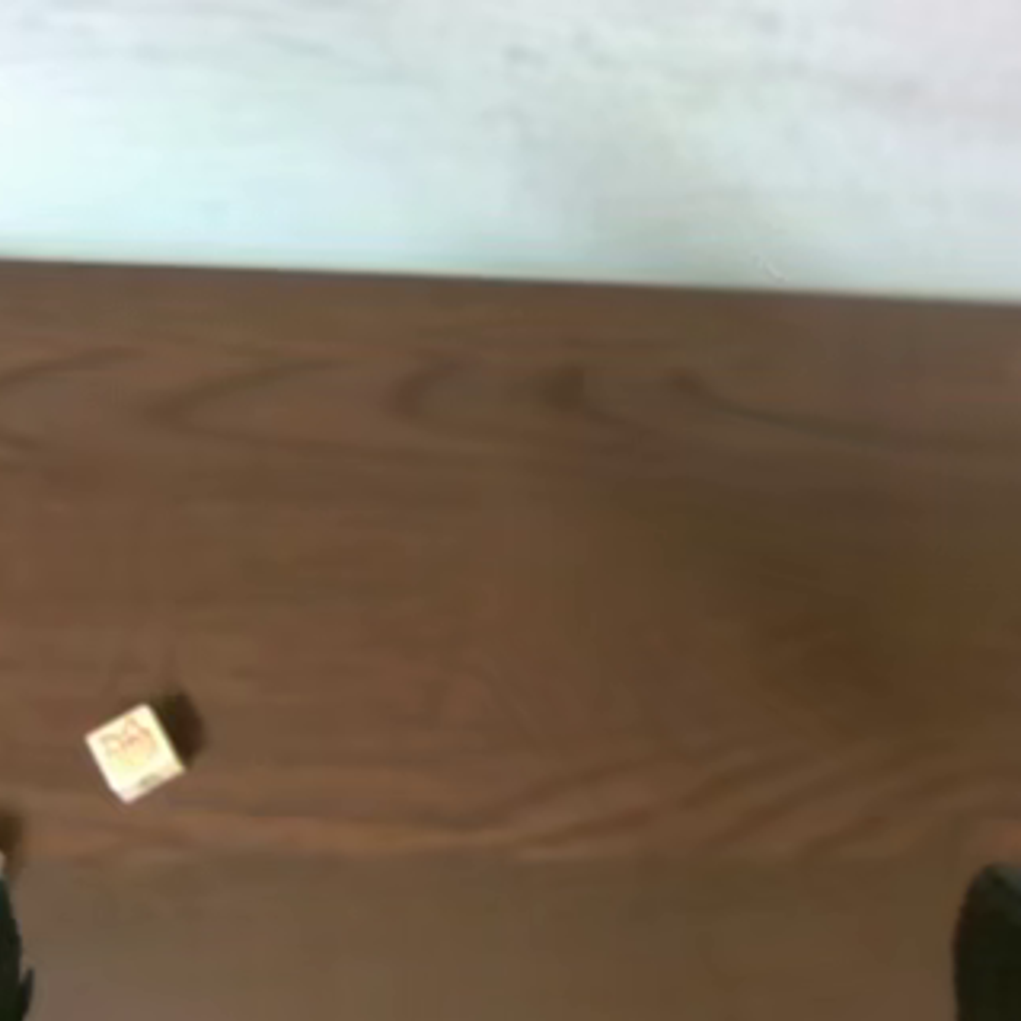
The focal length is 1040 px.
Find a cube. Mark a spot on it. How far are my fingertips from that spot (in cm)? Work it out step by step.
Where the fingertips would meet: at (469, 949), depth: about 9.5 cm
Cube: at (132, 745), depth: about 47.0 cm
Ahead = object depth - fingertip depth = 47.0 - 9.5 = 37.5 cm
Right of the fingertips: about -15.4 cm
Down from the fingertips: about 4.5 cm
Straight-line distance = sqrt(ahead^2 + right^2 + down^2) = sqrt(37.5^2 + (-15.4)^2 + 4.5^2) = 40.8 cm
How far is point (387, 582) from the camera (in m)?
0.547
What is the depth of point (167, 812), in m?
0.487
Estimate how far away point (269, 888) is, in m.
0.476
